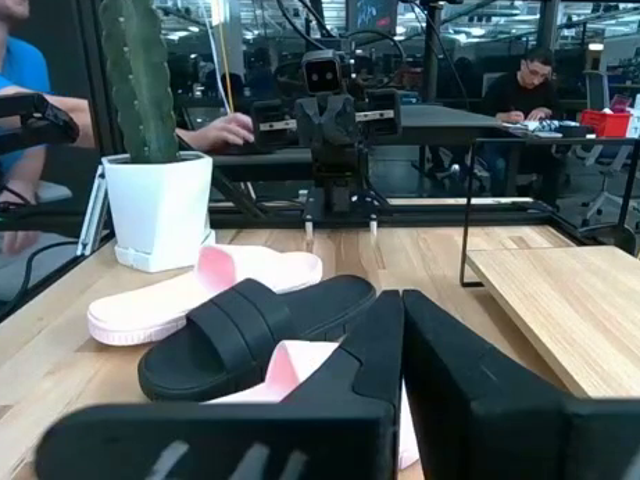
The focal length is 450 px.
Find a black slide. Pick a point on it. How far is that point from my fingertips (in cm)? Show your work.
Where the fingertips would meet: at (407, 307), depth ~ 10.9 cm
Black slide: at (204, 364), depth ~ 36.6 cm
Forward = object depth - fingertip depth = 36.6 - 10.9 = 25.7 cm
Right of the fingertips ~ -14.0 cm
Down from the fingertips ~ 9.0 cm
Distance = sqrt(forward**2 + right**2 + down**2) = sqrt(25.7**2 + (-14.0)**2 + 9.0**2) = 30.6 cm
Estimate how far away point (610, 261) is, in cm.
51.2
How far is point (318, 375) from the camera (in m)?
0.065
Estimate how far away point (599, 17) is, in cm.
370.7
